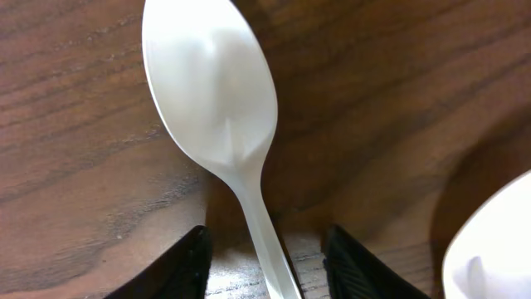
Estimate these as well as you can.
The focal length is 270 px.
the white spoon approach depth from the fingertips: 0.7 inches
